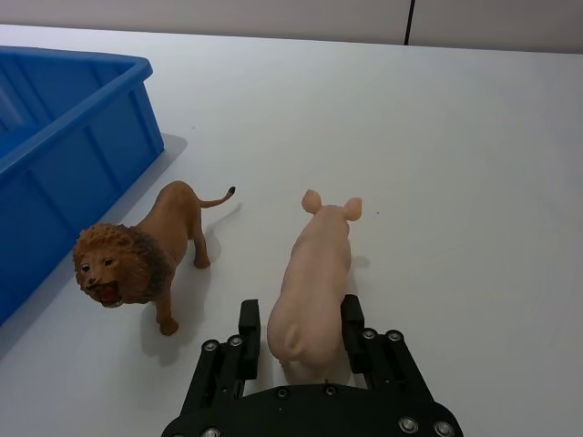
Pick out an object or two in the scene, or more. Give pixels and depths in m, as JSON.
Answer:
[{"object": "pale pink doll", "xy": [315, 273], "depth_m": 0.159}, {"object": "brown lion doll", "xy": [145, 254], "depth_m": 0.145}]

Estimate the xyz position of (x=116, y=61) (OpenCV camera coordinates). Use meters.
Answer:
(-0.127, -0.116, 0.261)

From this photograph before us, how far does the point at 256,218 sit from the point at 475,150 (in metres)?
0.178

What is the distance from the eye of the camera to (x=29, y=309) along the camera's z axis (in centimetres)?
19.9

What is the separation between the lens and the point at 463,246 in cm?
21.4

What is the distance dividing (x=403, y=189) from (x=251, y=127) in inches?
5.75

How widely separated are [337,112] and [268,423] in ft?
0.920

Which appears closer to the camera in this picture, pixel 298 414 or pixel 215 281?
pixel 298 414

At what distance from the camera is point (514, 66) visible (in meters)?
0.369

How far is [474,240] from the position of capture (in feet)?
0.708

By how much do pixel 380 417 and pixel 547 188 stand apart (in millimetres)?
219

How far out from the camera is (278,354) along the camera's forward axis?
145 mm

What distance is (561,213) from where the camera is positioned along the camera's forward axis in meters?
0.226

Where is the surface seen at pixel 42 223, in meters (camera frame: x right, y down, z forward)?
(-0.141, 0.003, 0.202)

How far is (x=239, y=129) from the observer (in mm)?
318

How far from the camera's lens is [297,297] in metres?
0.152

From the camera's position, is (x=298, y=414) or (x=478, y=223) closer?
(x=298, y=414)

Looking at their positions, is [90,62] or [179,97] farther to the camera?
[179,97]
